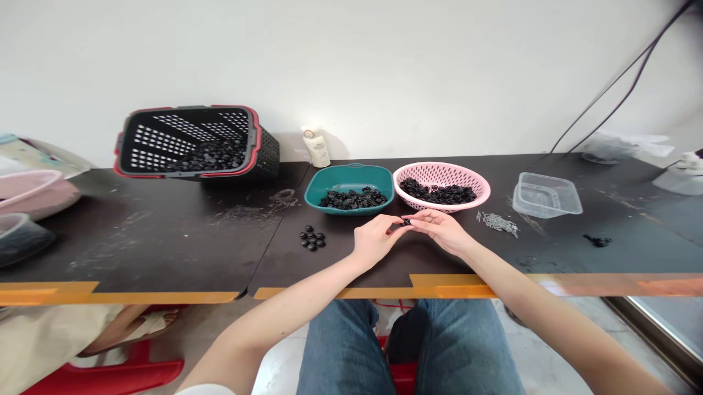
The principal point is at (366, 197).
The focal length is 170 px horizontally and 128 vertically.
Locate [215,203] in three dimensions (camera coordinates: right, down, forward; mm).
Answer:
(-457, 23, 525)

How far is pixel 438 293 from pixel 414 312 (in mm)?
344

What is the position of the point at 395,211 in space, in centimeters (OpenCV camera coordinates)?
(8.8, 5.7, 52.6)

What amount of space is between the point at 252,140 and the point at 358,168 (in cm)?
28.2

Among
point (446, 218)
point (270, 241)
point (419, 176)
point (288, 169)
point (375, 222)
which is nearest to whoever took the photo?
point (375, 222)

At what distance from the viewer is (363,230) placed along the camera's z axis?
0.998 feet

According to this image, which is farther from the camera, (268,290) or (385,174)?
(385,174)

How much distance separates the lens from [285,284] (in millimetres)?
332

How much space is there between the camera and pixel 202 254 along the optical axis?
1.286ft

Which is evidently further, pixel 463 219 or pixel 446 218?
pixel 463 219

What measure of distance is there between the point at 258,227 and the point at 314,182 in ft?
0.674

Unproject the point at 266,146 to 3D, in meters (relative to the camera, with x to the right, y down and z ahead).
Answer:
(-0.301, -0.205, 0.526)

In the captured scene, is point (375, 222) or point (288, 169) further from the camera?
point (288, 169)

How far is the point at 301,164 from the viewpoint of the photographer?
0.694 meters

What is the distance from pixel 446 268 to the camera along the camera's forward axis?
34.6cm

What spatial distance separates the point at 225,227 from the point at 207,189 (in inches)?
10.38

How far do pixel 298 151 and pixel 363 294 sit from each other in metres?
0.646

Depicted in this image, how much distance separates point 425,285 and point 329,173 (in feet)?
1.388

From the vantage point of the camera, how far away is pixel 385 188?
1.674 ft

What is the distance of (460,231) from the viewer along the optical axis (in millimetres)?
314

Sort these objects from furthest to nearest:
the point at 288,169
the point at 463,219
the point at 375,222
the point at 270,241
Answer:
the point at 288,169, the point at 463,219, the point at 270,241, the point at 375,222

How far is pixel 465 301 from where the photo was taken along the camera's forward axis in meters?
0.448

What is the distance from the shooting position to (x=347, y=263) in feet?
1.004
